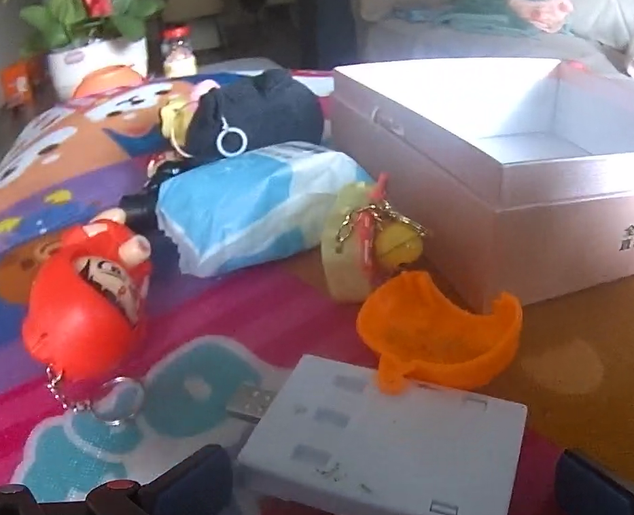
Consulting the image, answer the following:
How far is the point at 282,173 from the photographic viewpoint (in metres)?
0.229

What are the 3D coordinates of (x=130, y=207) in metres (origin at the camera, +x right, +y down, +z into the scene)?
(-0.108, -0.031, 0.281)

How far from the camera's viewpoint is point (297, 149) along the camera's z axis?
0.252 m

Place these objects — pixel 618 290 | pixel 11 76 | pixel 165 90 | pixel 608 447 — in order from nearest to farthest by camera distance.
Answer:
pixel 608 447 < pixel 618 290 < pixel 165 90 < pixel 11 76

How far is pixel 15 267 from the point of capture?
26.5 centimetres

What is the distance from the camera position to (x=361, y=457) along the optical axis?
12.8 cm

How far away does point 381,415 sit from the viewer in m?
0.139

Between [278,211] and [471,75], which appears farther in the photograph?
[471,75]

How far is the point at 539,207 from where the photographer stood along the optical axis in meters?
0.175

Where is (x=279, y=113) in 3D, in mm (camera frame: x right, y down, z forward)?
(-24, -88, 300)

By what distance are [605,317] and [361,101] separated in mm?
171

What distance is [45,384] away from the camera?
18.5 centimetres

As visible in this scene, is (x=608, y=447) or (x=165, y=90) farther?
(x=165, y=90)

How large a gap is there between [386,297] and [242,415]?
66 mm

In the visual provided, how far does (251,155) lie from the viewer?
0.826 ft

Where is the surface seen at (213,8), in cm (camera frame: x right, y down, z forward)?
(-83.2, -191.2, 350.9)

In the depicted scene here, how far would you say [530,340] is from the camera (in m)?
0.189

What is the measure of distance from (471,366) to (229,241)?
111 mm

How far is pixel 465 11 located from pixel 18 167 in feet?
4.932

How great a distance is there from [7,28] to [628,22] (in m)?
4.286

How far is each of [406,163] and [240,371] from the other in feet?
0.400

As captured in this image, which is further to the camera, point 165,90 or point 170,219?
point 165,90

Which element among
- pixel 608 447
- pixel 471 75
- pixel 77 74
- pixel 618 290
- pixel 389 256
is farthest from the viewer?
pixel 77 74
